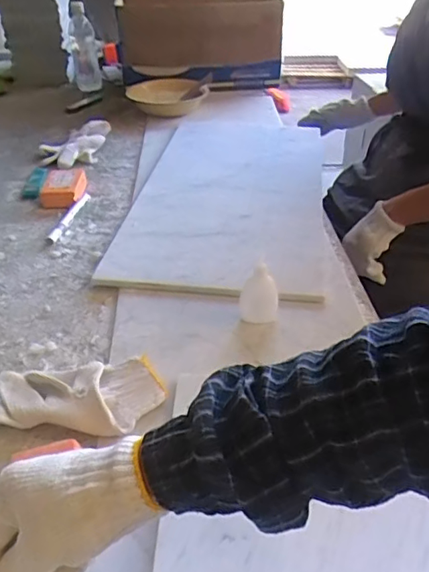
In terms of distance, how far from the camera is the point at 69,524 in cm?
30.8

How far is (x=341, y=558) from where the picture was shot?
405mm

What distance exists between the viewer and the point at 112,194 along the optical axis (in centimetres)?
92.8

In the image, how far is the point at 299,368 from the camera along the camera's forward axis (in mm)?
315

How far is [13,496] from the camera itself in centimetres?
32.4

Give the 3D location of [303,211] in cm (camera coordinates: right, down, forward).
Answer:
(14.0, -11.7, 84.0)

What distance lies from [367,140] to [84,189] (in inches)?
70.86

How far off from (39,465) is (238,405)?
0.133 metres

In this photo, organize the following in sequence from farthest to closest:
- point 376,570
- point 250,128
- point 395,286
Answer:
point 250,128 → point 395,286 → point 376,570

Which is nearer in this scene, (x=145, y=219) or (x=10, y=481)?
(x=10, y=481)

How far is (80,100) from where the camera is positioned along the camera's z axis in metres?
1.337

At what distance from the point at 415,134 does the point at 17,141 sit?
760 mm

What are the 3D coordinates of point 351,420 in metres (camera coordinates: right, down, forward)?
(0.073, 0.071, 0.282)

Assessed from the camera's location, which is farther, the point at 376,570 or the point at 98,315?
the point at 98,315

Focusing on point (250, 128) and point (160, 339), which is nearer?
point (160, 339)

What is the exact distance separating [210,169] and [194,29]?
43.9 cm

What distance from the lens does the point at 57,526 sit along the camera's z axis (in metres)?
0.310

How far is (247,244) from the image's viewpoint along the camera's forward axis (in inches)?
29.95

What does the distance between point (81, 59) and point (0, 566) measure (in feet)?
4.031

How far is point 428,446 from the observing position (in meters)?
0.268

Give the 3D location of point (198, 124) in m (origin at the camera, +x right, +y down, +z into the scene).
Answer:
(-0.032, -0.334, 1.122)

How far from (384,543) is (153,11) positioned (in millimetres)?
1159

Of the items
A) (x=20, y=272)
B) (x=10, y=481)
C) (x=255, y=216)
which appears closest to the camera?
(x=10, y=481)
